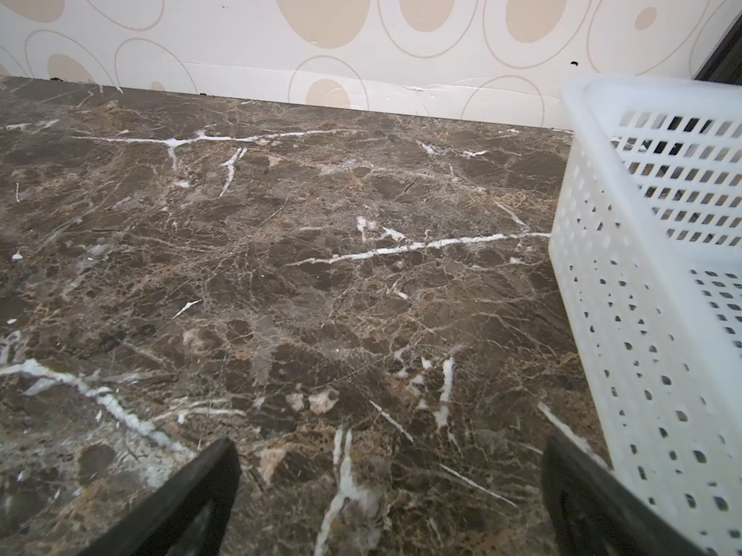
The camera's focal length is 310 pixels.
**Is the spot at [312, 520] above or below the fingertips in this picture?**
below

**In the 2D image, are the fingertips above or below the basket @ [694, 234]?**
below

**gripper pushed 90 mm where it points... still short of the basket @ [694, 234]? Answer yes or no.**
yes

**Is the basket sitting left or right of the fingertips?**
right

